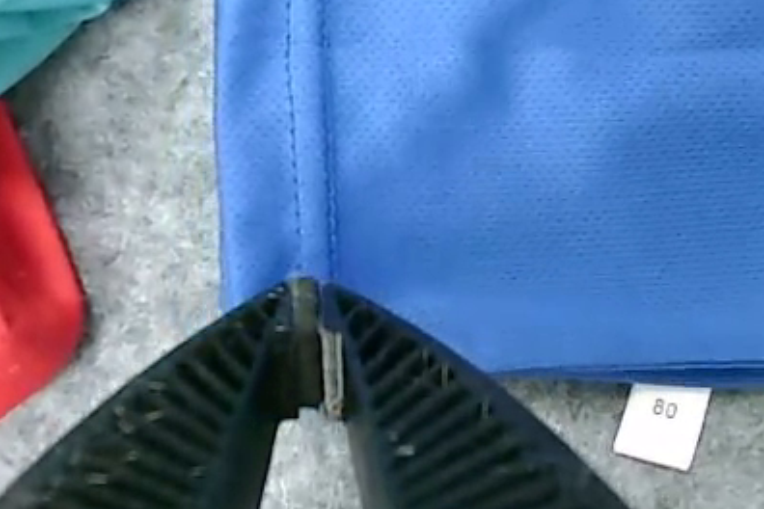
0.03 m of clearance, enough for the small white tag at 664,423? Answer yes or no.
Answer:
Yes
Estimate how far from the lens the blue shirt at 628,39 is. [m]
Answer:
Approx. 0.146 m
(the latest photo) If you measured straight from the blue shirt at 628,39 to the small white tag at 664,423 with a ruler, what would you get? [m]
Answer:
Approx. 0.066 m
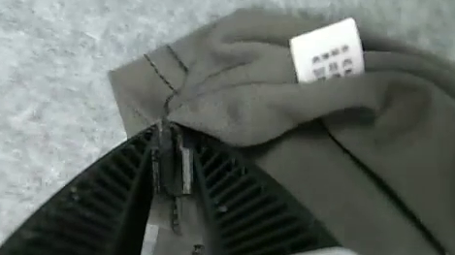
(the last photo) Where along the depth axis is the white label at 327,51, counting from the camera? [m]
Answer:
Approx. 0.121 m
